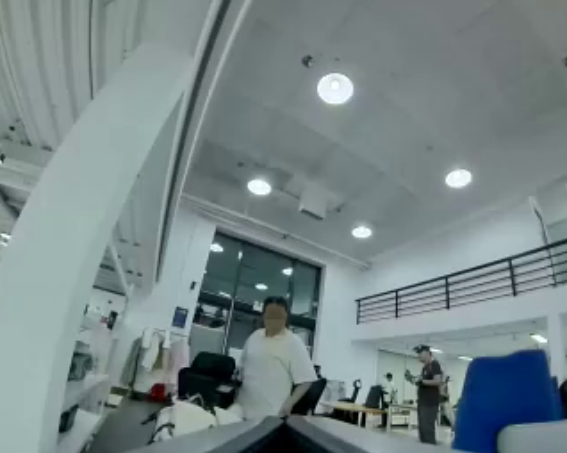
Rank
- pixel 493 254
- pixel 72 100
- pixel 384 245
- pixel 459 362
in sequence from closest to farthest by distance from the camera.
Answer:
pixel 72 100, pixel 493 254, pixel 459 362, pixel 384 245

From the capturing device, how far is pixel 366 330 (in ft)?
22.691

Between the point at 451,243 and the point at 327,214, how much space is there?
3378 millimetres

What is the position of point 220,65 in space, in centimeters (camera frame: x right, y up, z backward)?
(-38.0, 101.4, -159.2)

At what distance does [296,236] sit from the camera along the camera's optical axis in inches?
300.36

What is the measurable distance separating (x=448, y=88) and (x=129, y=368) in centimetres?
819.6

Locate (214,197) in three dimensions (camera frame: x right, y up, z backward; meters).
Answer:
(-1.779, 0.798, -7.003)

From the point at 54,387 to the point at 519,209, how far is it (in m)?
7.177

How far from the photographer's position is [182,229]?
255.85 inches

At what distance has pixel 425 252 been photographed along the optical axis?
6600mm

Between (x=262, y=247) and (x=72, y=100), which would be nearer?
(x=72, y=100)

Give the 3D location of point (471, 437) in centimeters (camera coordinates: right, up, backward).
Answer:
(13.6, -14.1, -12.8)

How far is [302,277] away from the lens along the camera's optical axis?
773.0 cm

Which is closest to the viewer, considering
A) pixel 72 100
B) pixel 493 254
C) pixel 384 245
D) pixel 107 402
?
pixel 72 100

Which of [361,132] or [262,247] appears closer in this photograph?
[361,132]

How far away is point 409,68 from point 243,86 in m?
3.008

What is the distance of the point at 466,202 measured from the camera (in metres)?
6.041

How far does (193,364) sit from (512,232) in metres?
6.316

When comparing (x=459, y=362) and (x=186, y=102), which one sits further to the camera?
(x=459, y=362)

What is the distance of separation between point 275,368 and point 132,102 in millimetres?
1650

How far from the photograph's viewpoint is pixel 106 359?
425.2 cm

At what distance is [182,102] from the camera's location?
1.541 metres

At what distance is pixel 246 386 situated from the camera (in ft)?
5.162
